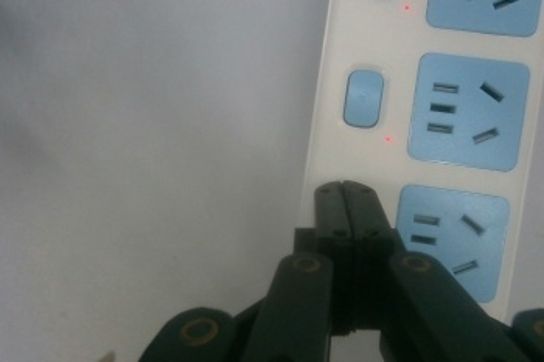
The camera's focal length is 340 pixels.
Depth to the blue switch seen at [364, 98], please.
about 11.0 cm

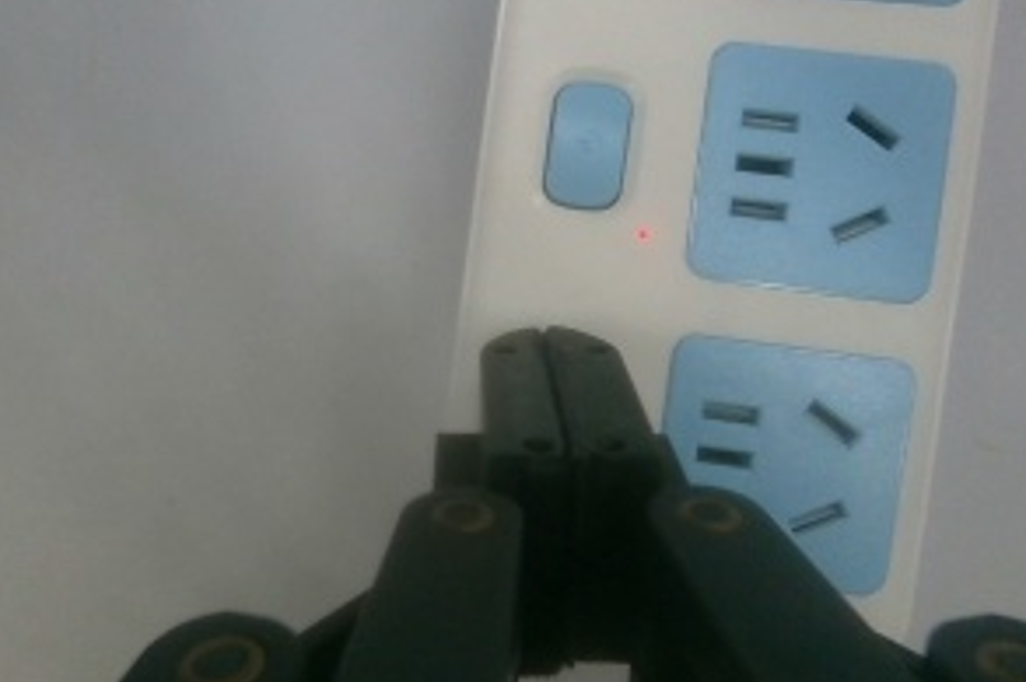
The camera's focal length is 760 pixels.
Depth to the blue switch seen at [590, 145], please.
about 11.2 cm

